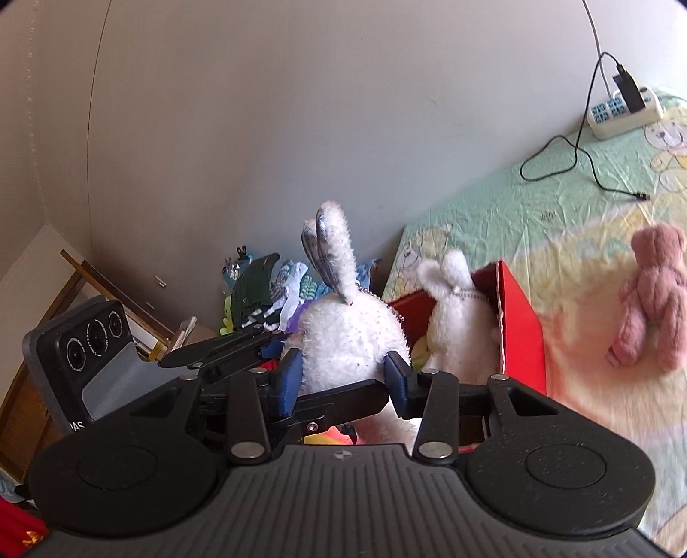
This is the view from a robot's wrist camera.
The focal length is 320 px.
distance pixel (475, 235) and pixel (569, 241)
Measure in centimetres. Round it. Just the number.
21
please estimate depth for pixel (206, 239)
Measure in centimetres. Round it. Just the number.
123
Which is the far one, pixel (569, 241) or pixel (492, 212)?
pixel (492, 212)
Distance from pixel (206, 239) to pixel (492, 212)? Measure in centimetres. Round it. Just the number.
108
